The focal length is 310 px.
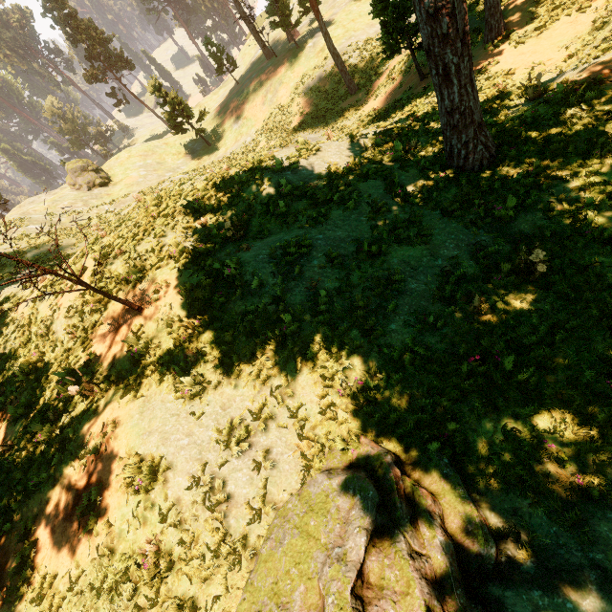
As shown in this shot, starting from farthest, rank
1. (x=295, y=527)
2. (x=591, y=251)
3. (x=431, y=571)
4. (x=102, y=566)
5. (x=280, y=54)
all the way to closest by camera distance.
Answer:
(x=280, y=54) → (x=591, y=251) → (x=102, y=566) → (x=295, y=527) → (x=431, y=571)

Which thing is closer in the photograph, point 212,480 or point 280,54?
point 212,480

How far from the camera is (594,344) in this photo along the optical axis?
5293mm

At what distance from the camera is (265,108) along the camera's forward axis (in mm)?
34562

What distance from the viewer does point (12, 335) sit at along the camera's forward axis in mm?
11734

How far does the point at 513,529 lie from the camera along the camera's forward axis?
171 inches

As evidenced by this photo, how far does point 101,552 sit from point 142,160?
43.8m

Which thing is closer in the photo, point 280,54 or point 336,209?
point 336,209

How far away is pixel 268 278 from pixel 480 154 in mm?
6832

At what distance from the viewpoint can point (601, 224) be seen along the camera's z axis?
21.5 ft

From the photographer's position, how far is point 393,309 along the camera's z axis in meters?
6.72

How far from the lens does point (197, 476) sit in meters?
5.83

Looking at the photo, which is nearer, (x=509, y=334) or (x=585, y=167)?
(x=509, y=334)

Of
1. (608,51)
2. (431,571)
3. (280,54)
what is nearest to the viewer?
(431,571)

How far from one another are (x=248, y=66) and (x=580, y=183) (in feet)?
177

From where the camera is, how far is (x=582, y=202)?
23.7ft

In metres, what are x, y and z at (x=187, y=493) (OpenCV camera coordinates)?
(-2.19, 3.49, 5.68)

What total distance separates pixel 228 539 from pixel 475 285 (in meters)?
6.96

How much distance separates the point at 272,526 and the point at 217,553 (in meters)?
1.08

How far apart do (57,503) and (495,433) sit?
9.18 m

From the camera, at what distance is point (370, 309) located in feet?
22.6

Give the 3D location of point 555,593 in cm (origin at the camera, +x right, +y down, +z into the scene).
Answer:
(295, 341, 363)

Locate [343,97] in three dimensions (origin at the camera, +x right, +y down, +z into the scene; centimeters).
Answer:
(349, -1931, 2828)
